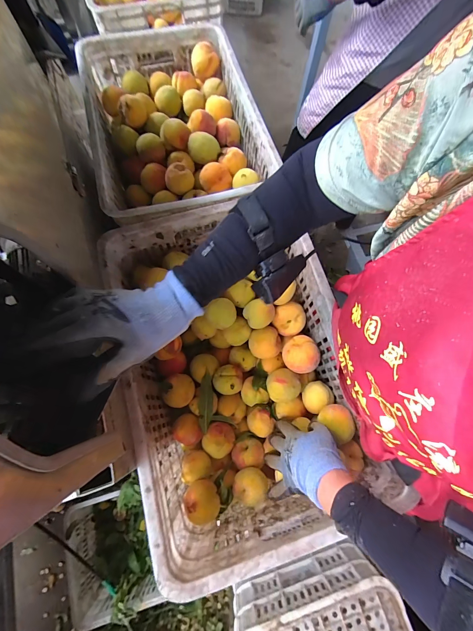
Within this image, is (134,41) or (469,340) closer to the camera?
(469,340)

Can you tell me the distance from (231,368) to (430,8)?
3.322 feet

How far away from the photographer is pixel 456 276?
176 mm

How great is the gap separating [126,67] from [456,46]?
32.35 inches

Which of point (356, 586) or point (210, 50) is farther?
point (210, 50)

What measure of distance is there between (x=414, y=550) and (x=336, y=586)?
1.625ft

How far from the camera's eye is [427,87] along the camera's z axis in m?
0.183

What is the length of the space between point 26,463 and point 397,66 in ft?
3.985

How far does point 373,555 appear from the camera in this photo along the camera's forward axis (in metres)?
0.285

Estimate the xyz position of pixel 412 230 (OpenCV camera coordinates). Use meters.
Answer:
(0.138, -0.066, 0.210)

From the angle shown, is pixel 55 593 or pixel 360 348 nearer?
pixel 360 348

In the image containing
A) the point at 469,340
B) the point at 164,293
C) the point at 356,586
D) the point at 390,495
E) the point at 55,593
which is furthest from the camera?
the point at 55,593

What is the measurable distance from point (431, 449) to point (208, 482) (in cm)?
41.2

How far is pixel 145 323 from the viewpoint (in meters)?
0.250

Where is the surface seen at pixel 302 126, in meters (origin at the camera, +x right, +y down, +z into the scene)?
(0.242, -0.690, 0.984)

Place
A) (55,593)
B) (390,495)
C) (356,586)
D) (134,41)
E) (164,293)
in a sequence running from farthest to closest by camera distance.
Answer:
(55,593) → (134,41) → (356,586) → (390,495) → (164,293)

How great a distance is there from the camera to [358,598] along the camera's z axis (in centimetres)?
55.0

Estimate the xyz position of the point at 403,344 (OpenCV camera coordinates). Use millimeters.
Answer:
(133, 23, 214)

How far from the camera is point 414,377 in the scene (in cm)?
20.4

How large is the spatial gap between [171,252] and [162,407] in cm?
30.8

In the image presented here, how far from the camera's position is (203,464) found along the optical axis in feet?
1.694

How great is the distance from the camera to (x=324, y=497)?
13.17 inches

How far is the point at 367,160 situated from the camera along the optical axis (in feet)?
0.731
